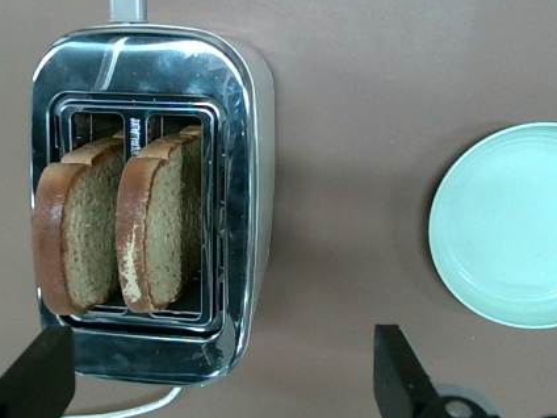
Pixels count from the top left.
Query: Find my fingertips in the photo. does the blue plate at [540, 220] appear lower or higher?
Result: Higher.
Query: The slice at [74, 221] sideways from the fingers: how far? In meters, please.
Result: Left 0.101 m.
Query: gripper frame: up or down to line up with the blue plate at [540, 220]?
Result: Down.
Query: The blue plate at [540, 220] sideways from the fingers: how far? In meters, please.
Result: Right 0.280 m.
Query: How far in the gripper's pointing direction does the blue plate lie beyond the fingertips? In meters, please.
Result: 0.318 m.
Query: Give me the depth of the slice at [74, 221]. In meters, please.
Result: 0.307 m.
